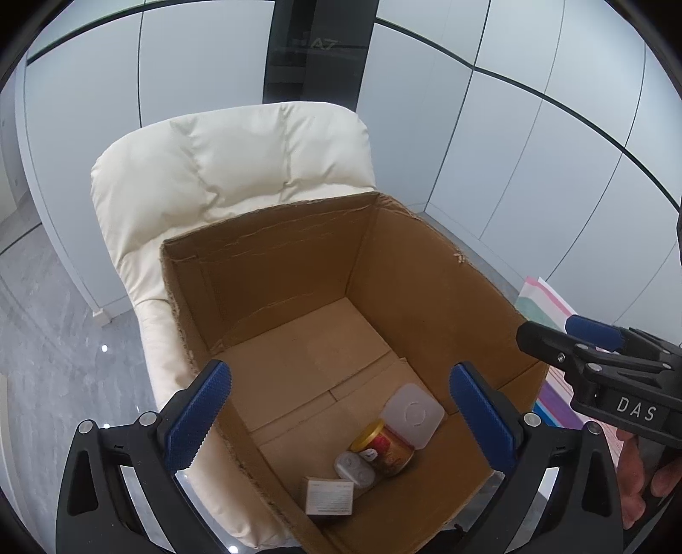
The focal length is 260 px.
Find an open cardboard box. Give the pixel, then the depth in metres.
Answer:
[273, 212], 0.258 metres

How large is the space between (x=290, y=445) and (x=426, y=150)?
1.43 metres

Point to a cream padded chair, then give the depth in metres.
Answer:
(230,162), 0.357 metres

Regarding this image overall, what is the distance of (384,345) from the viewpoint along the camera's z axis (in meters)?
0.42

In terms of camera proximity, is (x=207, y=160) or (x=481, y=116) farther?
(x=481, y=116)

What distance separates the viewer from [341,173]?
0.46 meters

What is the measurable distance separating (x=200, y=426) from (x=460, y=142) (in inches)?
64.05

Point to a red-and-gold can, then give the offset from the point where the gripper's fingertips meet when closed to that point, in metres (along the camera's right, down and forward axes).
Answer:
(385,447), offset (0.055, 0.152, 0.133)

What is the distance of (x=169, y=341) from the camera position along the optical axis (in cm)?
25.2

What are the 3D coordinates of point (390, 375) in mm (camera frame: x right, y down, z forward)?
(80, 136, 385)

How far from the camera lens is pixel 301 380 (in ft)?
1.17

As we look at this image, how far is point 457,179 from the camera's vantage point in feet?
4.40

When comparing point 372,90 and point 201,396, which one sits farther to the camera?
point 372,90

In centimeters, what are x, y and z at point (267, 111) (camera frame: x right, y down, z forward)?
(-12.3, -30.8, 36.6)

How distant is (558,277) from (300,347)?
136.6cm

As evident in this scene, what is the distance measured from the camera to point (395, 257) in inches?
13.73

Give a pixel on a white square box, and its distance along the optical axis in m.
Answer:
(411,416), 0.321 m

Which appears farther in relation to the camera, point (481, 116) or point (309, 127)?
point (481, 116)

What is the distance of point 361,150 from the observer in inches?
17.81

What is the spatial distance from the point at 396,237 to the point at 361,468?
0.31m

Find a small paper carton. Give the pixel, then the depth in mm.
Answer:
[329, 494], 217 mm

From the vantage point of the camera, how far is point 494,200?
1.20 m
